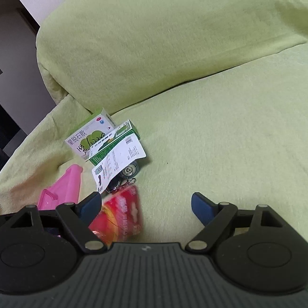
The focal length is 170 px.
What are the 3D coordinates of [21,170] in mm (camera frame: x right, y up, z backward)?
(-361, -48, -385)

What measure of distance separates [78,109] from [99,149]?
1.186ft

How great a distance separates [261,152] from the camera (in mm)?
174

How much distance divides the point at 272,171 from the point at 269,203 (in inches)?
1.41

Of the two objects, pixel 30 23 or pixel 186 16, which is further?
pixel 30 23

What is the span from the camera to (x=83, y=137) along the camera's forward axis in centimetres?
38.4

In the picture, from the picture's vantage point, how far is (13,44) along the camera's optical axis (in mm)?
1275

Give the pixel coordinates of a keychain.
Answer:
[123, 185]

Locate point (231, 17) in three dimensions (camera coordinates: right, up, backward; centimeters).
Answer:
(18.6, 31.7, -29.1)

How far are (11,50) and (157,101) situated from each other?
6.974 feet

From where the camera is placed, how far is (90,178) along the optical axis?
0.341m

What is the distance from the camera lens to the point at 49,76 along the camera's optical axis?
1.722ft

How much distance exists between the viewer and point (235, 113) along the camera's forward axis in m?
0.246

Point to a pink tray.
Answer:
(64, 189)

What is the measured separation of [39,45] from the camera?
451 mm

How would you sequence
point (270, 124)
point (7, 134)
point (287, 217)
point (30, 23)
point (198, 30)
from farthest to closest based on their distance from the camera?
point (30, 23)
point (7, 134)
point (198, 30)
point (270, 124)
point (287, 217)

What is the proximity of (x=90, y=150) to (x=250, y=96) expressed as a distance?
36.3 cm

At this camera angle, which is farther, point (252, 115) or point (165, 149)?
point (165, 149)

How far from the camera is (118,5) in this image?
0.329 meters

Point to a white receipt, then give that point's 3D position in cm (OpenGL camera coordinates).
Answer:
(116,158), at (-6.1, -0.8, -28.1)

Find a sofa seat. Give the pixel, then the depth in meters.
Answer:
(232, 142), 0.211 meters
